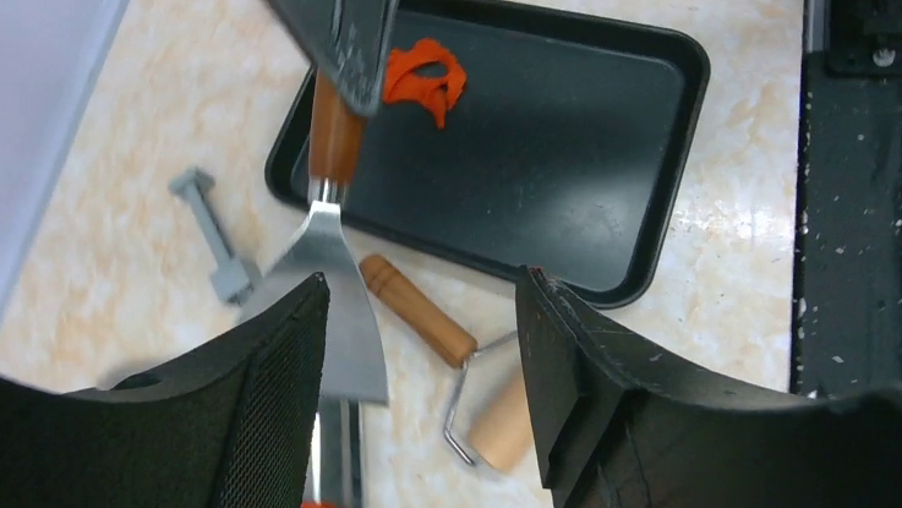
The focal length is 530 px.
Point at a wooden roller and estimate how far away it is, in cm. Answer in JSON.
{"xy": [389, 287], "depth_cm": 42.0}
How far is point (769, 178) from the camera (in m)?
0.407
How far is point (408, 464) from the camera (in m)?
0.406
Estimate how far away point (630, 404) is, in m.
0.068
